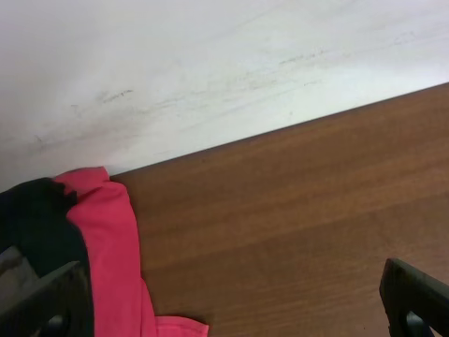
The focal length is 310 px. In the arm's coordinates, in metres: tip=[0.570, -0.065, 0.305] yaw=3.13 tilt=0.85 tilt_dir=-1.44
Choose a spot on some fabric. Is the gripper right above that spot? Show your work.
Fabric: pixel (101, 214)
Spot straight below the gripper: (274, 288)
Gap right in the picture ≈ -0.237 m
Gap up in the picture ≈ 0.095 m
Picture right, in the arm's axes = (cos(yaw), sin(yaw)) = (cos(3.13), sin(3.13)) = (-1.000, 0.012)
Picture up, in the arm's axes = (-sin(yaw), cos(yaw)) = (-0.012, -1.000)
Move = gap right · picture right + gap up · picture up = -0.237 · (-1.000, 0.012) + 0.095 · (-0.012, -1.000) = (0.236, -0.098) m
Goal = tip + move = (0.570, -0.065) + (0.236, -0.098) = (0.806, -0.163) m
Distance to move = √(0.236² + (-0.098)²) = 0.256 m
Lined up (within 0.02 m)? 0.256 ≥ 0.02, so no
